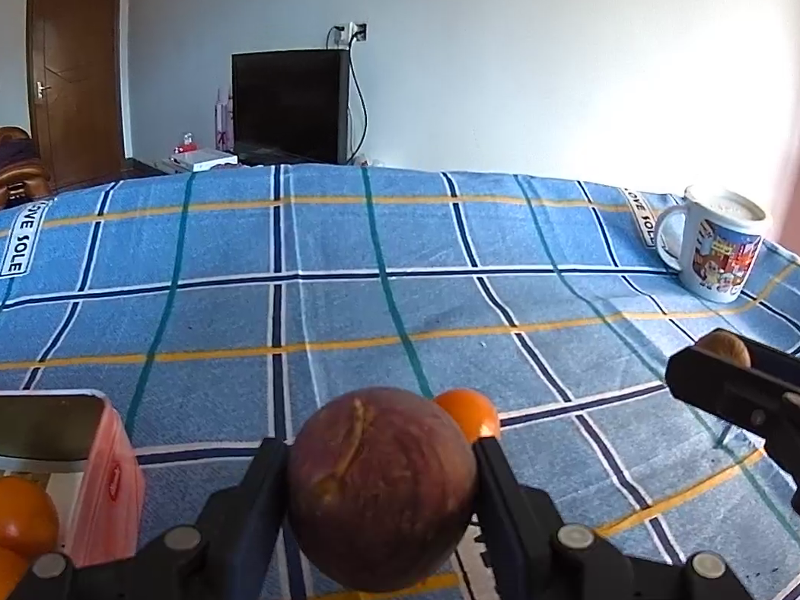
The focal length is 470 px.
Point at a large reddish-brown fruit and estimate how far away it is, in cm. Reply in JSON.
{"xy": [381, 477], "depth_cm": 8.9}
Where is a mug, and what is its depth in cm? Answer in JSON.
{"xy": [724, 223], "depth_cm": 33.0}
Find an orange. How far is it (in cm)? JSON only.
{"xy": [17, 512], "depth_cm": 12.3}
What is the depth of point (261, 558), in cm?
8.3
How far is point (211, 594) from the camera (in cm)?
6.5
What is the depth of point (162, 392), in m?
0.228
